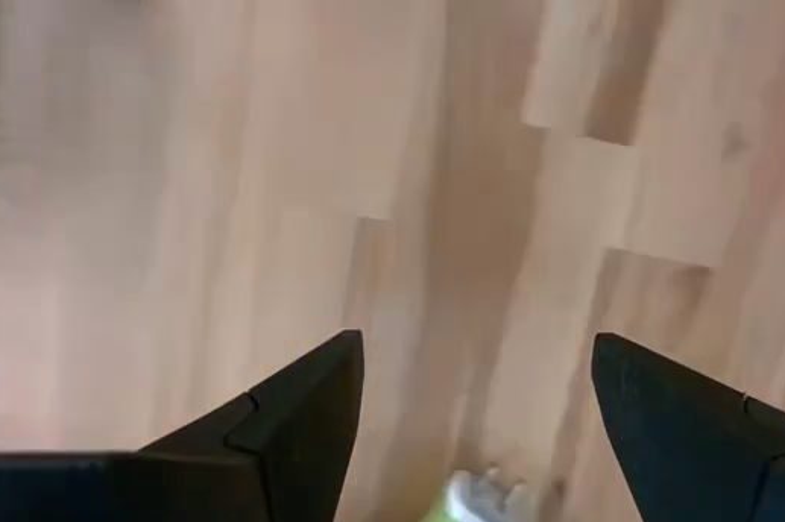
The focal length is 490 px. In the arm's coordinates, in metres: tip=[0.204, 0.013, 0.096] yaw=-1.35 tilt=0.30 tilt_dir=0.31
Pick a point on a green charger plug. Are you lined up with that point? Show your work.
Green charger plug: at (465, 515)
Where the gripper would land: (465, 311)
Gap right in the image: about -0.001 m
Gap up in the image: about -0.078 m
Image right, in the arm's axes = (cos(yaw), sin(yaw)) = (cos(-1.35), sin(-1.35)) = (0.219, -0.976)
Image up, in the arm's axes = (-sin(yaw), cos(yaw)) = (0.976, 0.219)
Move = gap right * image right + gap up * image up = -0.001 * (0.219, -0.976) + (-0.078) * (0.976, 0.219) = (-0.076, -0.016) m
Target = tip + move = (0.204, 0.013) + (-0.076, -0.016) = (0.128, -0.003) m
Length of the move = sqrt((-0.076)^2 + (-0.016)^2) = 0.078 m
Lined up (within 0.02 m)? 0.078 >= 0.02, so no
